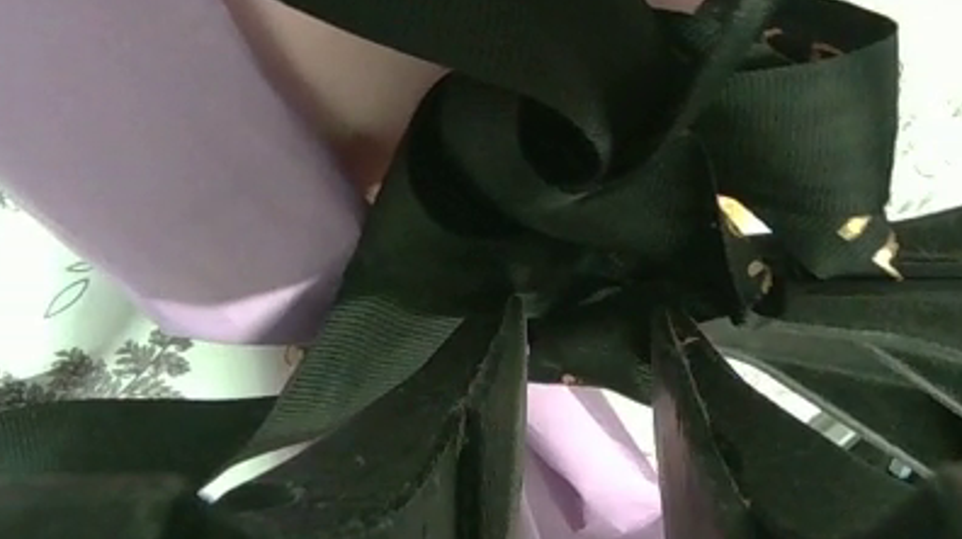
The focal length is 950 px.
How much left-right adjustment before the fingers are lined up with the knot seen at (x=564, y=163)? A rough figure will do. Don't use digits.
Left: three millimetres

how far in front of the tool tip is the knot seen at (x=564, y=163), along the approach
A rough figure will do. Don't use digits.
Five millimetres

